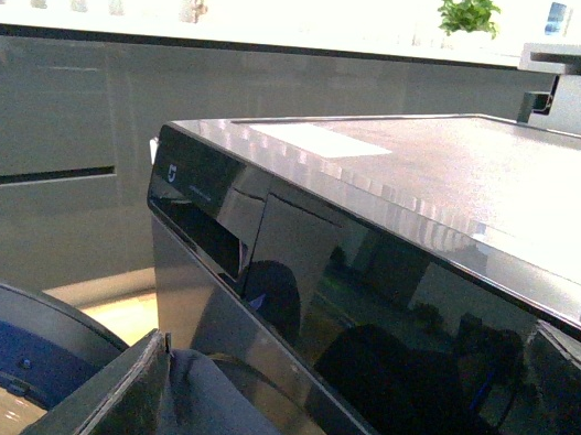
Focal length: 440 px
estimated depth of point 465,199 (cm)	27.8
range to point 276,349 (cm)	29.8
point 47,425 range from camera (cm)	6.9
